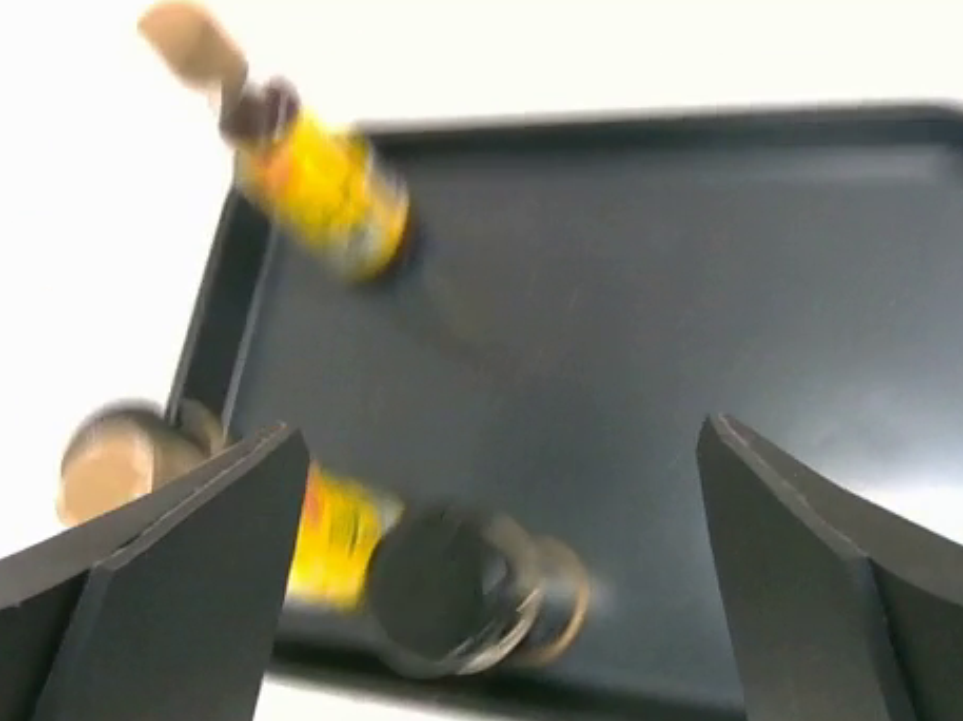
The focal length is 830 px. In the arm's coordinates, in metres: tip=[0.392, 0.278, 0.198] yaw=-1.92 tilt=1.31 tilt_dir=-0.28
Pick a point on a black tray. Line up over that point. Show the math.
Black tray: at (816, 277)
Where the gripper would land: (647, 578)
Error right in the image: about 0.077 m
Error up in the image: about 0.111 m
Image right, in the arm's axes = (cos(yaw), sin(yaw)) = (cos(-1.92), sin(-1.92)) = (-0.342, -0.940)
Image up, in the arm's axes = (-sin(yaw), cos(yaw)) = (0.940, -0.342)
Move = error right * image right + error up * image up = 0.077 * (-0.342, -0.940) + 0.111 * (0.940, -0.342) = (0.078, -0.110) m
Target = tip + move = (0.392, 0.278) + (0.078, -0.110) = (0.470, 0.168) m
Length of the move = sqrt(0.078^2 + (-0.110)^2) = 0.135 m
Lined up before moving (within 0.02 m)? 0.135 >= 0.02, so no
